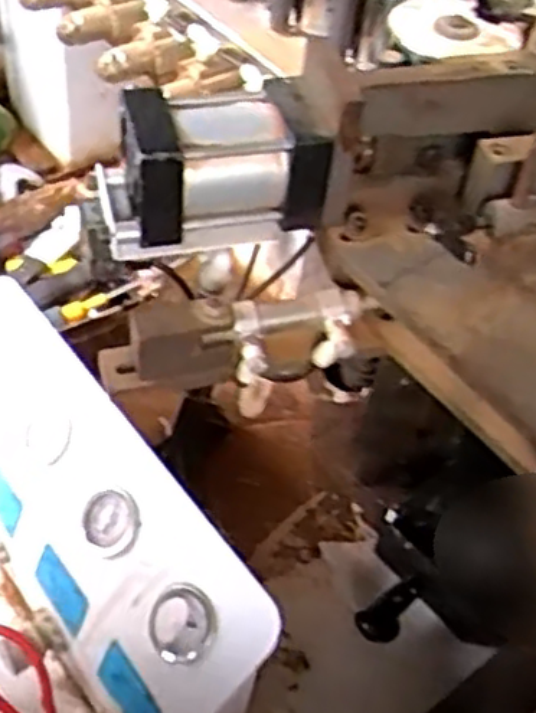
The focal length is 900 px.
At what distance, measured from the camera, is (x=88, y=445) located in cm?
66.2

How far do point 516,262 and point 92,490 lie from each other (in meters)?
0.336

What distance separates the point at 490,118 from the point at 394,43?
121 mm

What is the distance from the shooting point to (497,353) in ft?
1.771

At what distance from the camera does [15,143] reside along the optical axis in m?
1.094

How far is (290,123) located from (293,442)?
1.282 ft

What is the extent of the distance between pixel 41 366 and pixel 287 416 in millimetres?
276

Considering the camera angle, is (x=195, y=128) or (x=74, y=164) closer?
(x=195, y=128)

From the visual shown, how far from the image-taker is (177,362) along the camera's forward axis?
0.568 m

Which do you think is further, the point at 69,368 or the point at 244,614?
the point at 69,368

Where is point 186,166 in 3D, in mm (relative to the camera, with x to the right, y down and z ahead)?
(-50, -116, 543)

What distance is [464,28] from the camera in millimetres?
657

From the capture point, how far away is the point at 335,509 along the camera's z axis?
0.829 m

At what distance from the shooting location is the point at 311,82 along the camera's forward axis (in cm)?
56.0

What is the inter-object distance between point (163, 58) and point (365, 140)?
10.56 inches

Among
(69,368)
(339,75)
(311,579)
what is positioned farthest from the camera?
(311,579)

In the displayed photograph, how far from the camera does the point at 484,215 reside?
572 millimetres

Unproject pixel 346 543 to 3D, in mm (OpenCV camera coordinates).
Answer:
(69, 163, 804)

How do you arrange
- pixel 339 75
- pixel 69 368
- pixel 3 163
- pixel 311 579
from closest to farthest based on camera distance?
pixel 339 75 < pixel 69 368 < pixel 311 579 < pixel 3 163

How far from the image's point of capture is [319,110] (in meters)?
0.546

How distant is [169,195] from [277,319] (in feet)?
0.343

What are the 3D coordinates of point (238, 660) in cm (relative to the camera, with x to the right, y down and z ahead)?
(-1.8, 18.7, 57.2)

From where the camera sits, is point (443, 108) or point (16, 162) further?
point (16, 162)
